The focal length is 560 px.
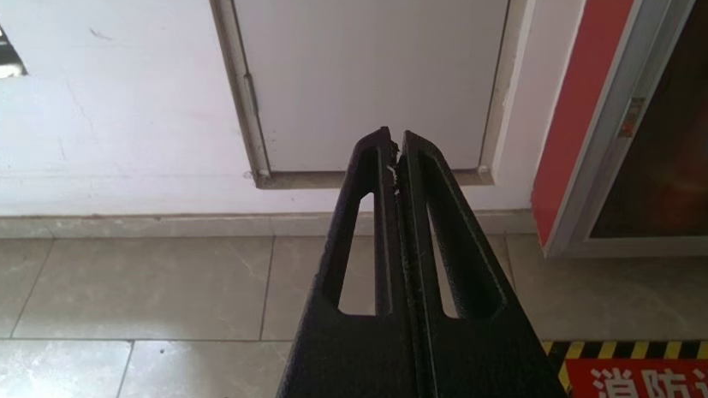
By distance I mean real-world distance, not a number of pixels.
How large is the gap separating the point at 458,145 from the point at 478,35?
0.289 metres

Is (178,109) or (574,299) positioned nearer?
(178,109)

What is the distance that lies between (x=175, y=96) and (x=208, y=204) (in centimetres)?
35.0

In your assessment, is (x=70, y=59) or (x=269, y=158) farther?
(x=269, y=158)

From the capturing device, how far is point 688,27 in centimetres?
77.4

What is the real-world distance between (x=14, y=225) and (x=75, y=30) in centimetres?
71.2

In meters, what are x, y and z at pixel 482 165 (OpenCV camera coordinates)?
(0.301, -0.082, 1.309)

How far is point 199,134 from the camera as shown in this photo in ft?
3.931

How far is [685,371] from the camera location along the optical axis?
118.6cm

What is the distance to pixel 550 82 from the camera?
1.073m

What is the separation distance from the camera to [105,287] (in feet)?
4.545

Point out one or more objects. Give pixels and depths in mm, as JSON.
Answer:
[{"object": "white panel door", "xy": [362, 14], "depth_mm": 999}]

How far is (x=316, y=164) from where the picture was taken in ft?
4.306

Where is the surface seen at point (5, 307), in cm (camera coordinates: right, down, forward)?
(-86.0, 26.7, 136.5)

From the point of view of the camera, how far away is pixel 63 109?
1.146 meters

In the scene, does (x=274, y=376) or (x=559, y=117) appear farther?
(x=274, y=376)

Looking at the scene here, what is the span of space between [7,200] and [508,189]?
4.076 feet

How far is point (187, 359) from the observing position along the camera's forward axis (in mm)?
1260
